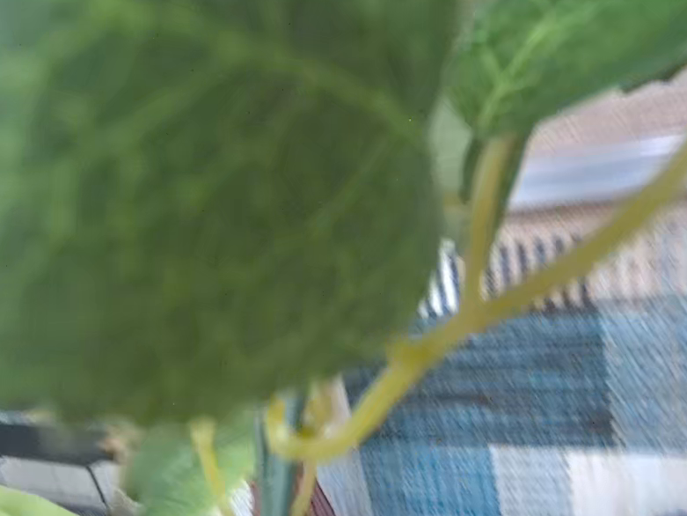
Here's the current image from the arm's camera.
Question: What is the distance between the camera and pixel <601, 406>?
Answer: About 58.7 cm.

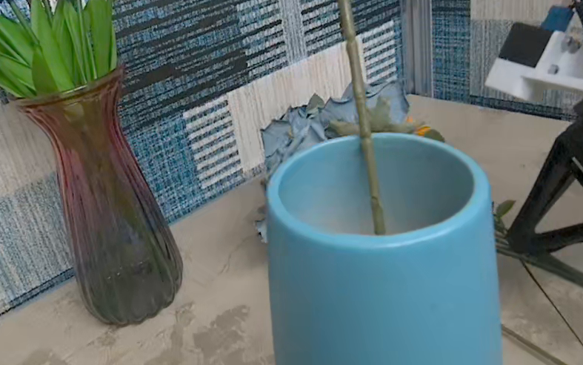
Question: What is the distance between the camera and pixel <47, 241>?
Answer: About 53.3 cm.

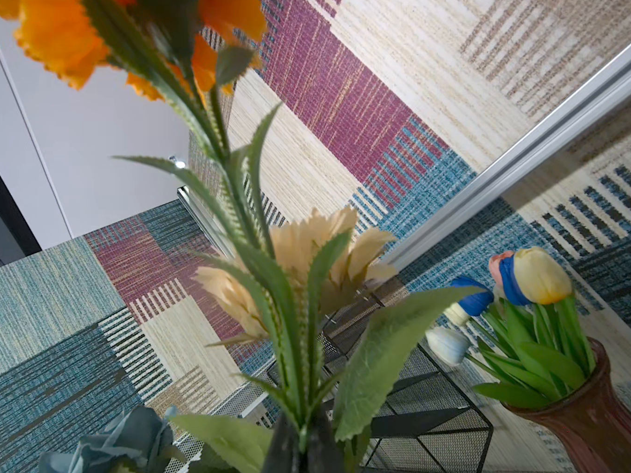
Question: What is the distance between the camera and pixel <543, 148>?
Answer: About 30.8 cm.

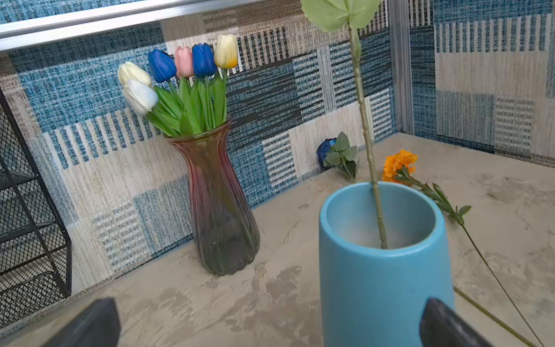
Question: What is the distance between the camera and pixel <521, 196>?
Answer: About 52.8 cm.

